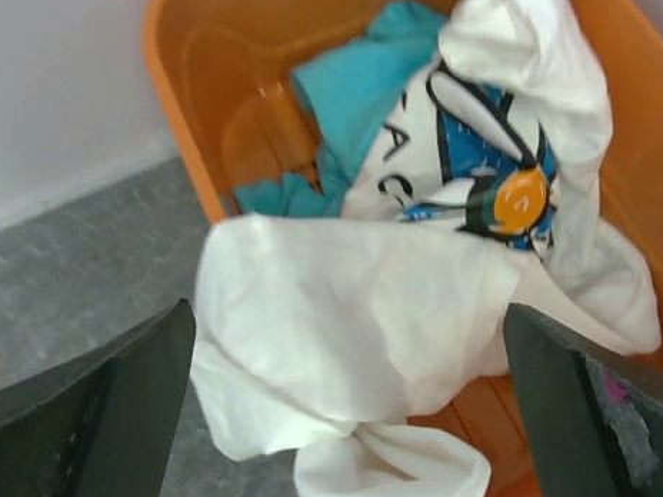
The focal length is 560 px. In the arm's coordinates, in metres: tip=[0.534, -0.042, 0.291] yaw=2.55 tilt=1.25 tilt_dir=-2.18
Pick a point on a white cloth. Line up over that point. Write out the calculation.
White cloth: at (343, 329)
Going straight down, the gripper lands at: (339, 373)
Offset right in the image ≈ 0.002 m
Offset up in the image ≈ 0.022 m
Image right, in the arm's axes = (cos(yaw), sin(yaw)) = (cos(2.55), sin(2.55)) = (-0.830, 0.558)
Image up, in the arm's axes = (-sin(yaw), cos(yaw)) = (-0.558, -0.830)
Move = offset right * image right + offset up * image up = 0.002 * (-0.830, 0.558) + 0.022 * (-0.558, -0.830) = (-0.014, -0.017) m
Goal = tip + move = (0.534, -0.042) + (-0.014, -0.017) = (0.520, -0.059) m
Distance to move = sqrt((-0.014)^2 + (-0.017)^2) = 0.022 m
Lined up before the move (within 0.02 m)? 0.022 >= 0.02, so no
